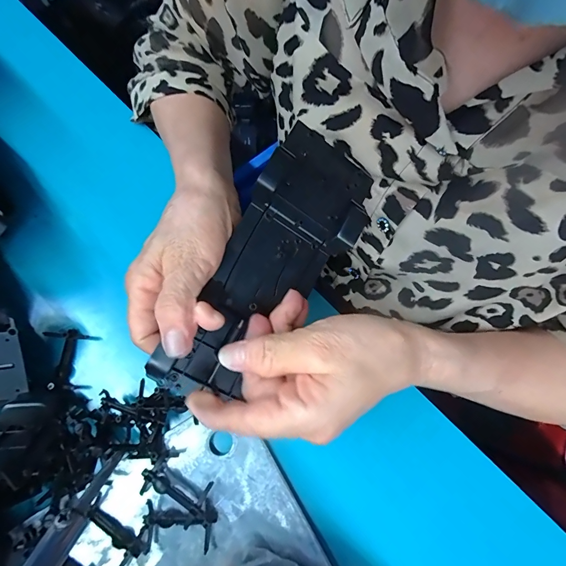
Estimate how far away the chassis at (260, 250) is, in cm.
22.4
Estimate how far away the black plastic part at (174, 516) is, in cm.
24.2
